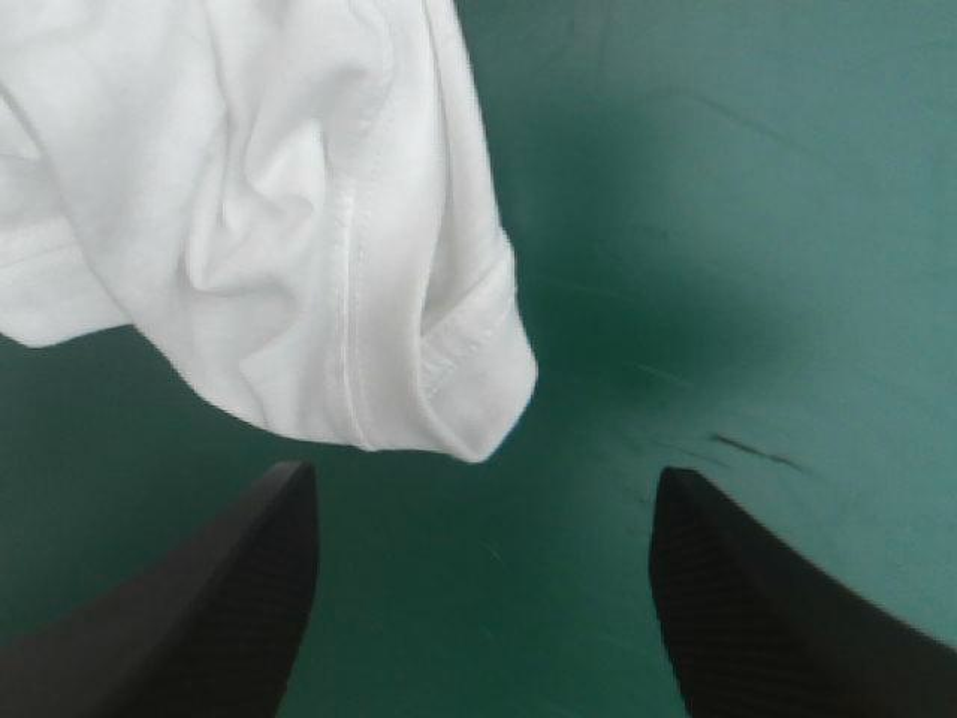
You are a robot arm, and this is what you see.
From the end effector fingertips to the white cloth at pixel <250, 180> it is 7 cm.
